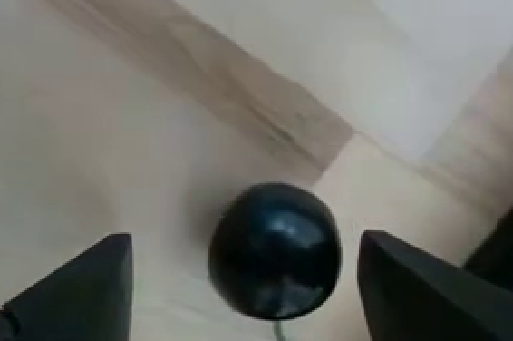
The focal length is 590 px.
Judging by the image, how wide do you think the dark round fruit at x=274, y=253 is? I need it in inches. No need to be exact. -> The estimated width of the dark round fruit at x=274, y=253 is 1 in.
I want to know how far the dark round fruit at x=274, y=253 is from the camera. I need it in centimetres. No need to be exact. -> The dark round fruit at x=274, y=253 appears at a camera distance of 11 cm.
